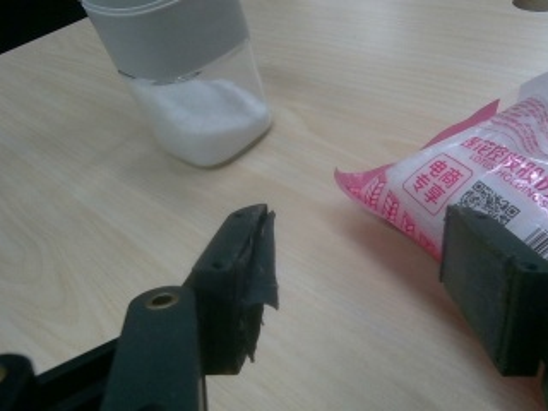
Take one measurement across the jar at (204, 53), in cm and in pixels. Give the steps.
Physical size ≈ 8.1 cm
Edge pixels: (132, 92), (249, 30)
Apparent size = √((249 − 132)² + (92 − 30)²) = 132 px
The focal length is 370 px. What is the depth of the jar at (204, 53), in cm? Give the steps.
Depth = focal length × physical size ÷ apparent size = 370 × 8.1 ÷ 132 = 22.7 cm
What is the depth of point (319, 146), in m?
0.256
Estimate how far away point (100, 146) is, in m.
0.298
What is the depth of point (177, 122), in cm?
23.3
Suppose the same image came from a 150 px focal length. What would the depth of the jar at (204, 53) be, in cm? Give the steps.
Depth = focal length × physical size ÷ apparent size = 150 × 8.1 ÷ 132 = 9.2 cm
